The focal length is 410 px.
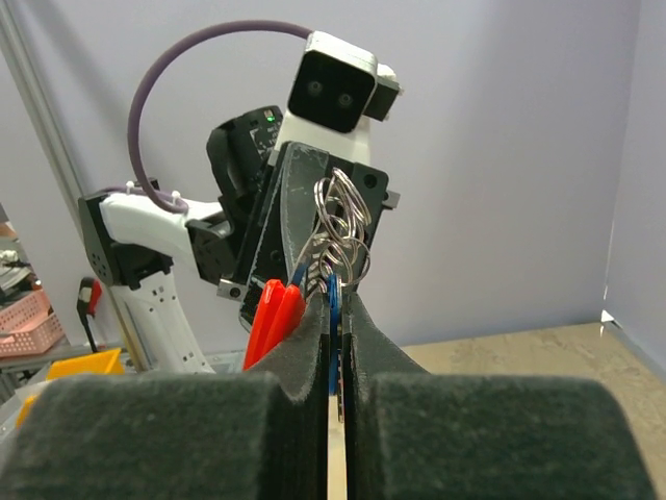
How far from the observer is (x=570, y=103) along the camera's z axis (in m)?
0.722

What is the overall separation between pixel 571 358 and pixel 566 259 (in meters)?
0.205

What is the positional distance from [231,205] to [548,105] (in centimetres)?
65.4

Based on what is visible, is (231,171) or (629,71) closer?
(231,171)

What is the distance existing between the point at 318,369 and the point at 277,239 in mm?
144

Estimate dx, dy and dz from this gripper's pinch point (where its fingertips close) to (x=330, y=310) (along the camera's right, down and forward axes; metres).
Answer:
(-0.002, 0.001, -0.027)

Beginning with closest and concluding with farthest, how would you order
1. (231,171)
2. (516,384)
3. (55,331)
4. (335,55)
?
1. (516,384)
2. (335,55)
3. (231,171)
4. (55,331)

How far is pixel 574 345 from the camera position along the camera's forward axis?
794mm

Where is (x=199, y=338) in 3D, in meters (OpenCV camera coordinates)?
(-0.324, 0.190, 0.938)

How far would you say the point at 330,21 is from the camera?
675 mm

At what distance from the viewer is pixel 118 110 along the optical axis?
735mm

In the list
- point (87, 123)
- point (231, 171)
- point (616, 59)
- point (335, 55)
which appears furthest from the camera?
point (87, 123)

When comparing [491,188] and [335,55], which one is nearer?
[335,55]

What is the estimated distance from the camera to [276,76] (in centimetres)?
70.7

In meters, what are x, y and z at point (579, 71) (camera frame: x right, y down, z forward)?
(0.415, -0.319, 0.701)

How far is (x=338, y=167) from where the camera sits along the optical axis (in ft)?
0.730

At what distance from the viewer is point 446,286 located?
870 millimetres

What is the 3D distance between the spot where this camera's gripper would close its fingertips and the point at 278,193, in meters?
0.091

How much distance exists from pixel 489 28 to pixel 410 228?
1.222 feet

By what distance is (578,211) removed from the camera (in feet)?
2.631

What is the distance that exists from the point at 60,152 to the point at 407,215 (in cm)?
66.1

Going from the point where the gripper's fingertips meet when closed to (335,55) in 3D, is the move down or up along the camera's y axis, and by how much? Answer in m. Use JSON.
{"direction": "up", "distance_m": 0.120}

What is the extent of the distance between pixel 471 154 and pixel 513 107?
106 mm

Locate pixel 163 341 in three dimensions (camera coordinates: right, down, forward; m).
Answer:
(-0.244, 0.119, 0.564)

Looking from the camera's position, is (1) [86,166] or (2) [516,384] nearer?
(2) [516,384]

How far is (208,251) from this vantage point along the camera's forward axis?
351 mm

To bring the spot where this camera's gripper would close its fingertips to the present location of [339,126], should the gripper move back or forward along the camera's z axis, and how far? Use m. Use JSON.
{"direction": "forward", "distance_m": 0.088}
